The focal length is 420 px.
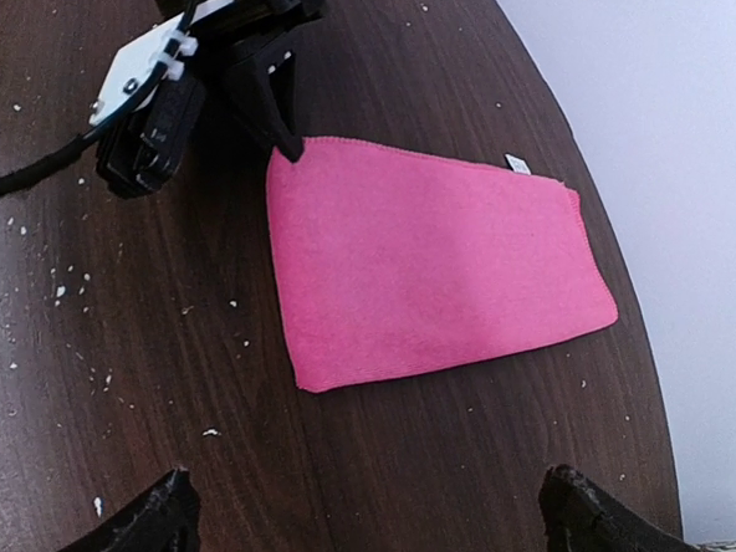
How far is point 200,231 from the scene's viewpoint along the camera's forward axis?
214 mm

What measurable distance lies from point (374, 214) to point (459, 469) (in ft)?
0.551

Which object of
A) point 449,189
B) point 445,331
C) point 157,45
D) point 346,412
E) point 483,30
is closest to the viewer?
point 157,45

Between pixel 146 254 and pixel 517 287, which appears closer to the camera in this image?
pixel 146 254

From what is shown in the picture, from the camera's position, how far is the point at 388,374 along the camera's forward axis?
0.220 meters

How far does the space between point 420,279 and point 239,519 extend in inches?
6.68

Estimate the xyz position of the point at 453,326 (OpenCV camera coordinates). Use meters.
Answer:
(0.052, 0.031, 0.255)

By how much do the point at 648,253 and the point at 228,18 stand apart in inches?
18.10

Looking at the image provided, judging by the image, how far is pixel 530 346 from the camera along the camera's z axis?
281mm

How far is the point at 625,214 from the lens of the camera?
0.421m

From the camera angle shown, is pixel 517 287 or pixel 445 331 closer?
pixel 445 331

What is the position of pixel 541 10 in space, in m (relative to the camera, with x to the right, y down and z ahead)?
(0.233, -0.355, 0.455)

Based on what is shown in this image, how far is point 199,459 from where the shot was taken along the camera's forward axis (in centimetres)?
17.8

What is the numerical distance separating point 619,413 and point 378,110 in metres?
0.351

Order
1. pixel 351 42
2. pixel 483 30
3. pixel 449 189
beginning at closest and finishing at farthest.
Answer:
1. pixel 449 189
2. pixel 351 42
3. pixel 483 30

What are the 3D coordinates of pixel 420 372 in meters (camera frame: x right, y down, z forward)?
(0.030, 0.054, 0.231)

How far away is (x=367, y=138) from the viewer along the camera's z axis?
0.291 metres

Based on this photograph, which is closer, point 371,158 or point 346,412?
point 346,412

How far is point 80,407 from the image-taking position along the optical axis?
158mm

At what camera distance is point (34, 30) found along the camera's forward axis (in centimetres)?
19.0

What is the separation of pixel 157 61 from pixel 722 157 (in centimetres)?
47.8

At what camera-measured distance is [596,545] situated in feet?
0.214

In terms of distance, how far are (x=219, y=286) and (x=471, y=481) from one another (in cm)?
19.5
